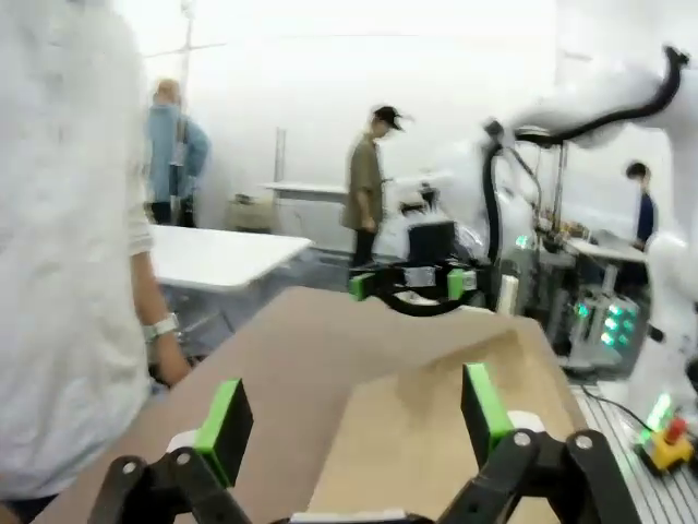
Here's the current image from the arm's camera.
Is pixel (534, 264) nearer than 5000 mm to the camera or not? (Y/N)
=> Y.
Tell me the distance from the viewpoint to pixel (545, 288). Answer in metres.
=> ~2.288 m.
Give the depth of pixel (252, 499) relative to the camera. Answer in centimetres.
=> ~34.2 cm.
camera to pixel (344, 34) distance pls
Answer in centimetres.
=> ~353.9 cm.
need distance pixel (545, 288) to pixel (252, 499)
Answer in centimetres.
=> ~236.1 cm.
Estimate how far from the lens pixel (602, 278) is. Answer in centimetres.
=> ~213.0 cm.
